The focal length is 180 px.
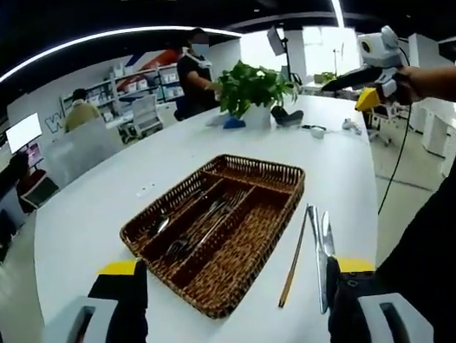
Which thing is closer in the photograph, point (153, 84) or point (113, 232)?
point (113, 232)

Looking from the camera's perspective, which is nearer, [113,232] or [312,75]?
[113,232]

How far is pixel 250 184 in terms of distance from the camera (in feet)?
1.264

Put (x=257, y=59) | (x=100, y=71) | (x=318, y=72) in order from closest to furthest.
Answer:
(x=100, y=71)
(x=318, y=72)
(x=257, y=59)

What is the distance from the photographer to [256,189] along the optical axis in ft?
1.243

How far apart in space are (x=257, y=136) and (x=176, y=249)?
1.942ft

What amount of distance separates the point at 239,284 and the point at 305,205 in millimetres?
237

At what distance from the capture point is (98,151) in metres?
0.912

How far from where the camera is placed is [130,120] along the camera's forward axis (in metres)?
2.554

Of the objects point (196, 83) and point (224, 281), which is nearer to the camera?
point (224, 281)

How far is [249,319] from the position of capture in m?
0.187

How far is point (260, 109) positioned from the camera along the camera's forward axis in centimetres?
81.3

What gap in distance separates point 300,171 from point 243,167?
0.165 m

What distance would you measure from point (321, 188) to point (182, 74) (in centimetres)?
152.8

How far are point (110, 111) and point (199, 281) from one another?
16.895 ft

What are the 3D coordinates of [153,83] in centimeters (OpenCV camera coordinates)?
(-165.2, -200.1, 351.9)

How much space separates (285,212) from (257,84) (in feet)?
1.939

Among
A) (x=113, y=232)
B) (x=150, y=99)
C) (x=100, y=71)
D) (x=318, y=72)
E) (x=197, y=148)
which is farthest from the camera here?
(x=318, y=72)

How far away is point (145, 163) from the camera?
0.706 m

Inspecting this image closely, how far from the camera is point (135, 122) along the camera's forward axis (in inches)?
95.94

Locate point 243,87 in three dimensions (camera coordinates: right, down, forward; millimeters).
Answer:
(65, -366, 735)

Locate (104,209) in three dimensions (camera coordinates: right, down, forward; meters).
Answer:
(-0.382, 0.109, 0.462)

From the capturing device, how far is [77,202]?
522mm
